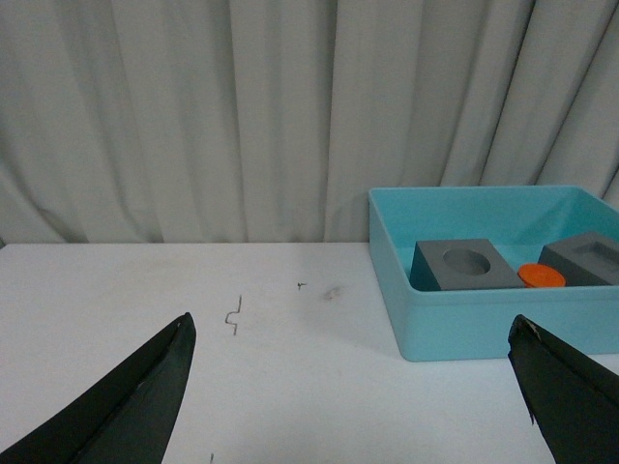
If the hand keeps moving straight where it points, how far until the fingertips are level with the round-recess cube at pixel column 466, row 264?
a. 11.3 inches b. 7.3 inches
a

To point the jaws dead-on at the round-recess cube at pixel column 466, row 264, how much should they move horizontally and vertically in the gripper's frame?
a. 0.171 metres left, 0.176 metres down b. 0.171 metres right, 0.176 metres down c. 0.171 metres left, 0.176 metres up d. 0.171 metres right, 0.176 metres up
b

